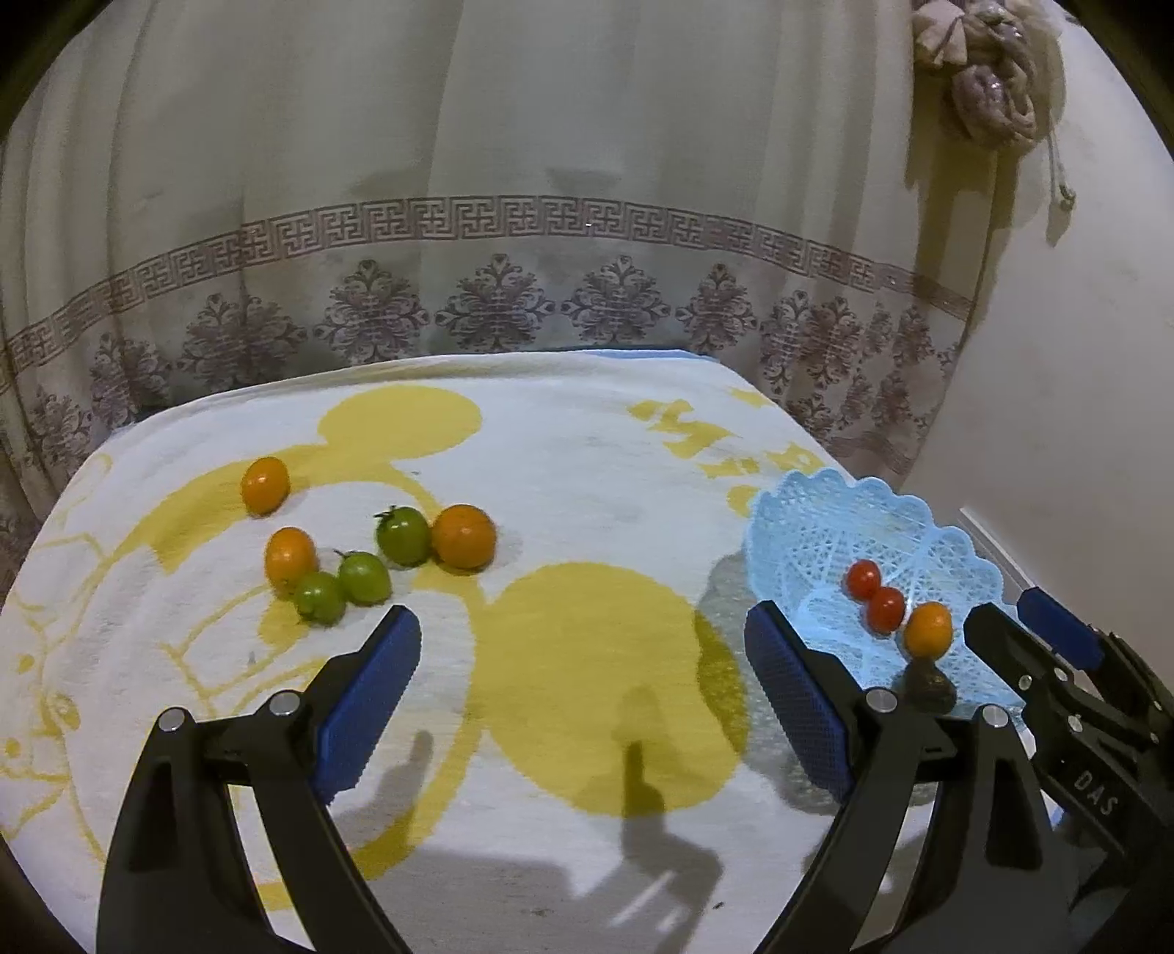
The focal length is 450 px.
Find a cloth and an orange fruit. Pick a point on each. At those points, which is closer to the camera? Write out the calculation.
Cloth: pixel (585, 773), depth ≈ 17.4 cm
Orange fruit: pixel (462, 531), depth ≈ 25.1 cm
Depths: 17.4 < 25.1
Closer: cloth
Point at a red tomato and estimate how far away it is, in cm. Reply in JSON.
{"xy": [862, 581], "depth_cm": 24.5}
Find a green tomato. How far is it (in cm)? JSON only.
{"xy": [401, 534], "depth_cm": 24.6}
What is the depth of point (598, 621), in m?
0.24
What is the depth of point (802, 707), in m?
0.08
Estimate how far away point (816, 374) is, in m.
0.61
